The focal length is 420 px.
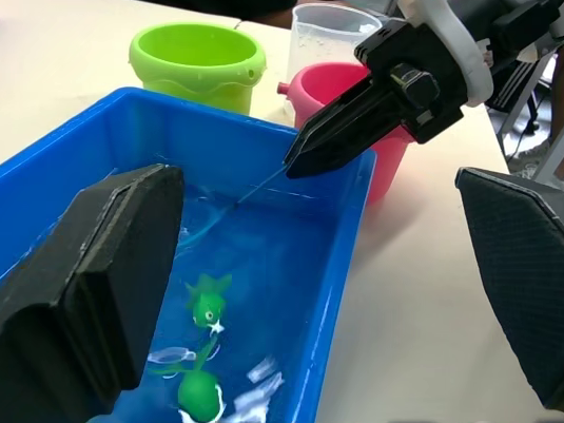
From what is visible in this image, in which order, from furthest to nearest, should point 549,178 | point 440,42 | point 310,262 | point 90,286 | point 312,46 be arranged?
point 549,178, point 312,46, point 310,262, point 440,42, point 90,286

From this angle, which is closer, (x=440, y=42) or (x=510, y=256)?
(x=510, y=256)

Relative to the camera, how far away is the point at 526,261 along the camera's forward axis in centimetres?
7.1

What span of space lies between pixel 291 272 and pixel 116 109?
0.162m

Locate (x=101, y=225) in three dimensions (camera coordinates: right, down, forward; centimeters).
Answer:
(-2.8, 0.2, 6.5)

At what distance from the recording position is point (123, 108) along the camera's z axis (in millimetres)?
288

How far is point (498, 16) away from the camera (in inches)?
7.19

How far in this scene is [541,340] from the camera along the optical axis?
67 mm

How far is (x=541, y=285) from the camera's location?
0.067 metres

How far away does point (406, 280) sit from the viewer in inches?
10.89

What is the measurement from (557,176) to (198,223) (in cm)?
139.1

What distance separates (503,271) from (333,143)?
5.43 inches

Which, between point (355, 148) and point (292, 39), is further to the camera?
point (292, 39)

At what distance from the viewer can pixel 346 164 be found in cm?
21.9

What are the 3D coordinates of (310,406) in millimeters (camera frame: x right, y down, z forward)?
(9, 64, 137)

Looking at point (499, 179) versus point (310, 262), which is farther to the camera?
point (310, 262)

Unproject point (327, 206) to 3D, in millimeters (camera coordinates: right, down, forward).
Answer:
(29, -4, 268)

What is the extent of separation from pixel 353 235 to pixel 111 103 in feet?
0.628

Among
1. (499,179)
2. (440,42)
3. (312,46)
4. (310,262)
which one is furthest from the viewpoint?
(312,46)

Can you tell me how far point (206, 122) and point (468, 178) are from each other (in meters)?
0.206

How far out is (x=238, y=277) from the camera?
24.9cm

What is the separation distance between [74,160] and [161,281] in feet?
0.719

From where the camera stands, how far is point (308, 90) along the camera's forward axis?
1.002 ft
